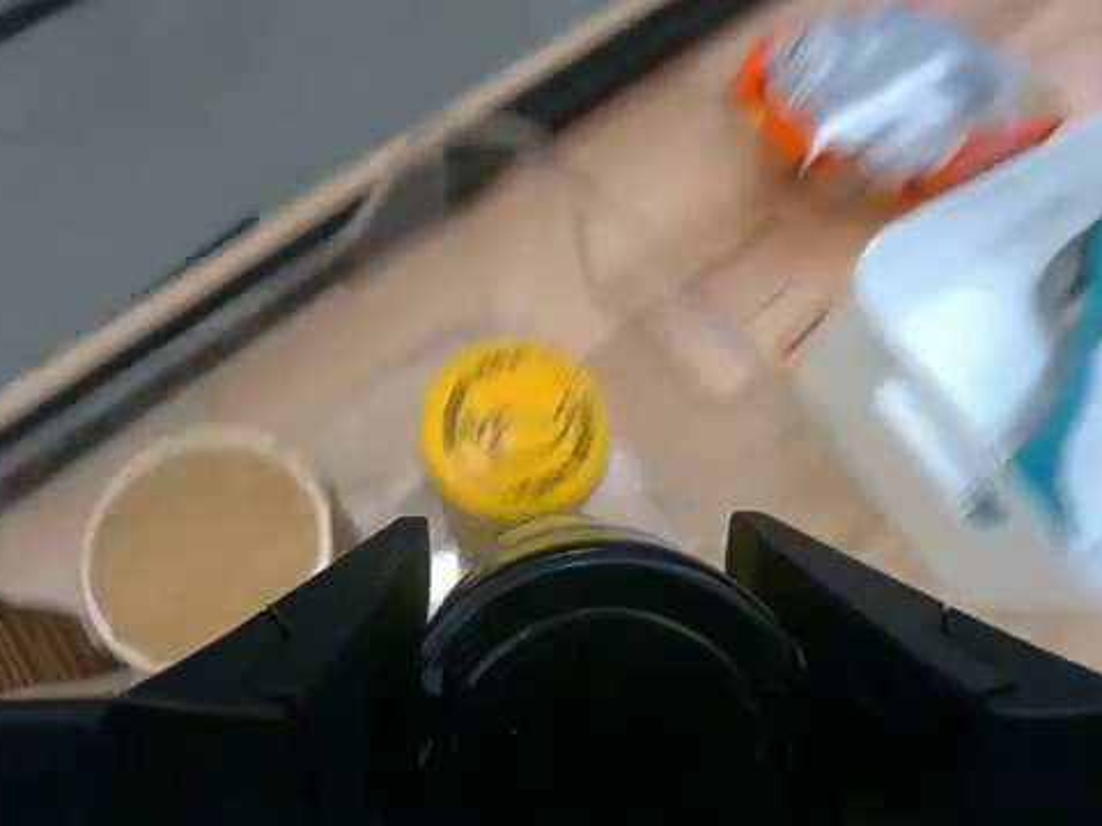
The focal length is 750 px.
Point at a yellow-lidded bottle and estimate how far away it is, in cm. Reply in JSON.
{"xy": [513, 430], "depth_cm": 18.9}
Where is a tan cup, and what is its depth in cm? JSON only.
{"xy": [207, 540], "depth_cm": 17.7}
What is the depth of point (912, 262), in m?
0.270
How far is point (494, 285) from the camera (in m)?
0.333
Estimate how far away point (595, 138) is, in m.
0.363
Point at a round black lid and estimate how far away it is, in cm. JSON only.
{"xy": [609, 668], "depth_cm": 7.0}
